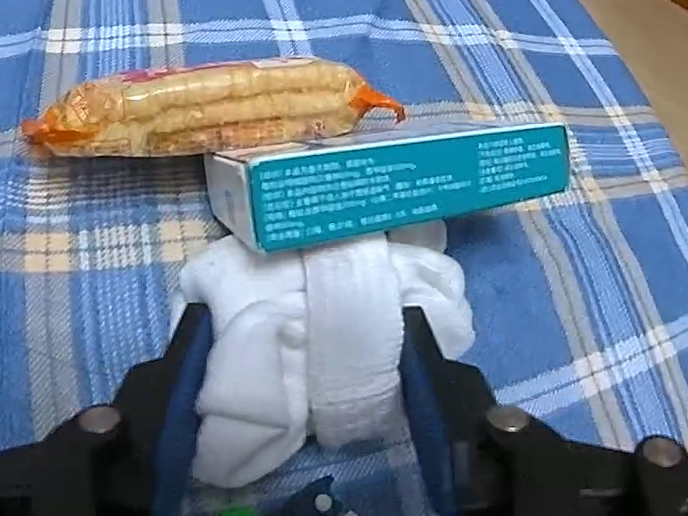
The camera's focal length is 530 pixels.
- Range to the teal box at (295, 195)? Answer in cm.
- Close to 10.6 cm.
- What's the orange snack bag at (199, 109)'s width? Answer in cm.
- 2.2 cm
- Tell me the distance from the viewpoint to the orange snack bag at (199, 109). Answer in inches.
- About 5.0 in.
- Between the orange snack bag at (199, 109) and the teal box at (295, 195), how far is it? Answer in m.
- Just about 0.038 m.
